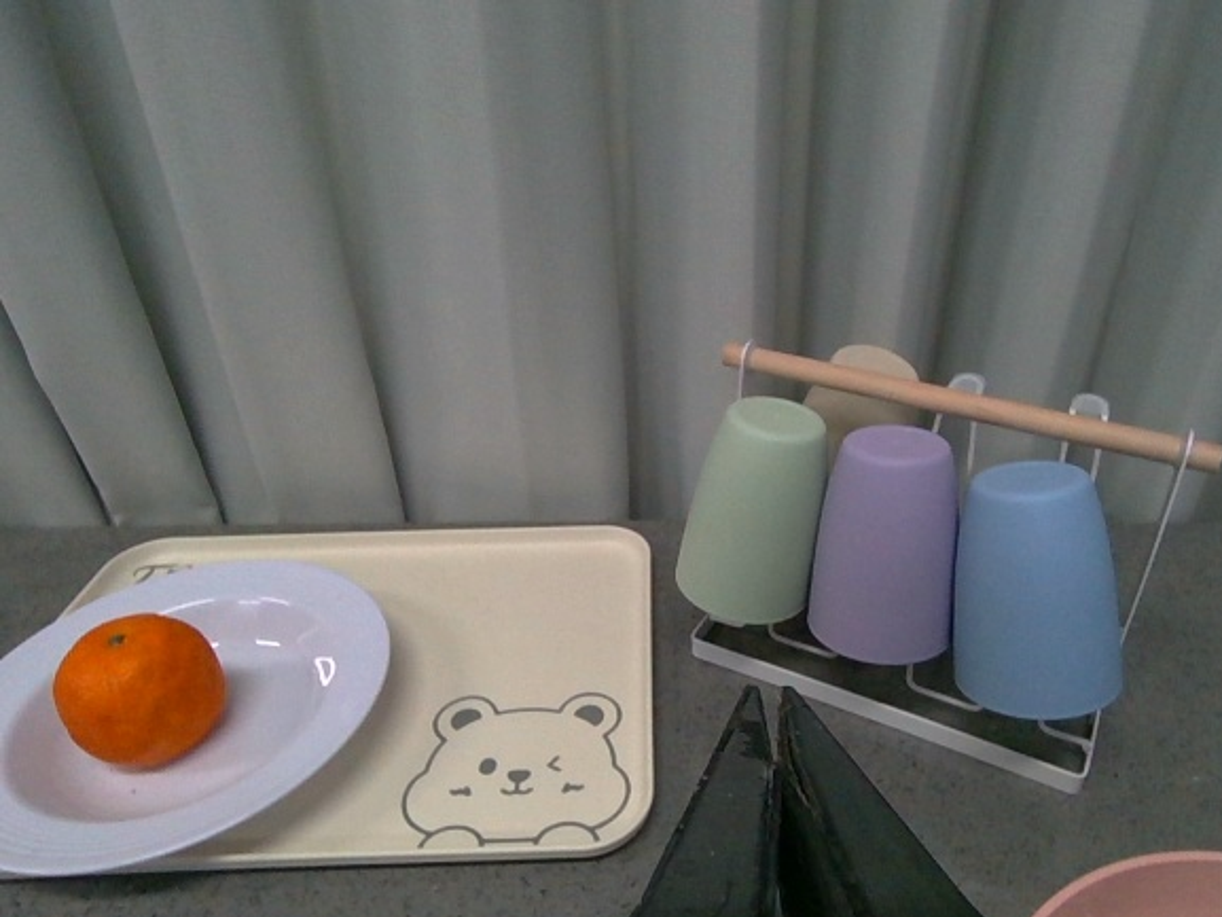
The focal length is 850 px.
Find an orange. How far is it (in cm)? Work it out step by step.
Location: (138, 689)
Edge pixels: (107, 623), (175, 760)
Span in the image = √((175 − 107)² + (760 − 623)²) = 153 px
True span ≈ 7.9 cm
Distance = focal length × true span / span in the image = 850 × 7.9 / 153 = 43.9 cm
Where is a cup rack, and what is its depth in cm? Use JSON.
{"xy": [915, 699], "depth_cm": 48.2}
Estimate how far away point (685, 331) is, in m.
0.595
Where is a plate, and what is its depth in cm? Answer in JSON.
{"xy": [299, 636], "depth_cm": 52.2}
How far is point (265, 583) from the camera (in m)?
0.547
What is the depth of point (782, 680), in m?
0.504
